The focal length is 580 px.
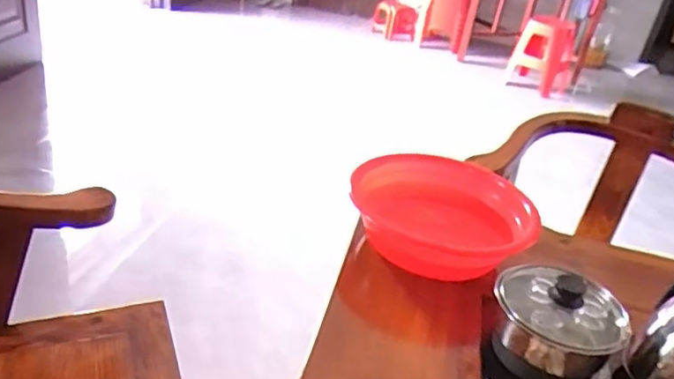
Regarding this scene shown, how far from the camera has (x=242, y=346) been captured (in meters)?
1.71

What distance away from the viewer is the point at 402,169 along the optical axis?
107.4 cm

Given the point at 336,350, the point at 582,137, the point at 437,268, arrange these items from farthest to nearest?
the point at 582,137 → the point at 437,268 → the point at 336,350

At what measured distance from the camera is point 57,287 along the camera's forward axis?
175.6cm

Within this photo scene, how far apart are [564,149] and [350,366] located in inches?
45.75

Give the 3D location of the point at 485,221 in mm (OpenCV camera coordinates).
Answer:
(262, 57, 1046)

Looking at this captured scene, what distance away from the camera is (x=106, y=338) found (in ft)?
3.74

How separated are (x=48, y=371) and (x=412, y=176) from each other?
0.78 m

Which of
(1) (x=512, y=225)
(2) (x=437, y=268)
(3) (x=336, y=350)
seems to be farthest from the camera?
(1) (x=512, y=225)

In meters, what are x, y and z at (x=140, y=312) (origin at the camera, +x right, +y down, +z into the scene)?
(-0.414, 0.260, 1.207)

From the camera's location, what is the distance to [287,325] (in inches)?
66.78

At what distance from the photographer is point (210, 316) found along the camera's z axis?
5.770ft

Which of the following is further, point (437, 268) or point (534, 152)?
point (534, 152)

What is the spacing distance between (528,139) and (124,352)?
117.3cm

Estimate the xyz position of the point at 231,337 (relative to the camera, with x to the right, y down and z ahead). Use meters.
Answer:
(-0.315, 0.442, 1.726)

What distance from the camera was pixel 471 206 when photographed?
1.05m

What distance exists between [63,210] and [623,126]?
144.7 cm

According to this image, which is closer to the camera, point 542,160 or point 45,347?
point 45,347

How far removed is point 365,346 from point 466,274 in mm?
220

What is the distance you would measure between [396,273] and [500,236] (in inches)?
8.29

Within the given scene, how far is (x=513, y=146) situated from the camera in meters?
1.67

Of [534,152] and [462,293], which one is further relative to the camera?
[534,152]

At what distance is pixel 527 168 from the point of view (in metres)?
1.67
